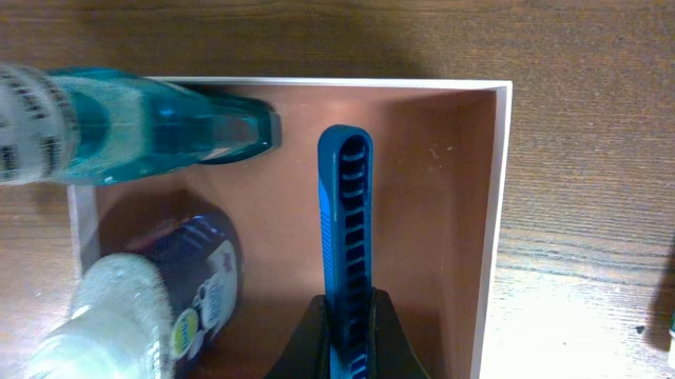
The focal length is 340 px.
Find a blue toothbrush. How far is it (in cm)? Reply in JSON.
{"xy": [345, 143], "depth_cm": 7.8}
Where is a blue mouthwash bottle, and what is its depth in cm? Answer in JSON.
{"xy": [103, 126], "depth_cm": 10.2}
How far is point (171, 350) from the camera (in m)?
0.16
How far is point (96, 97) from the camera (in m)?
0.10
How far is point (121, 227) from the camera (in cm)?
19.1
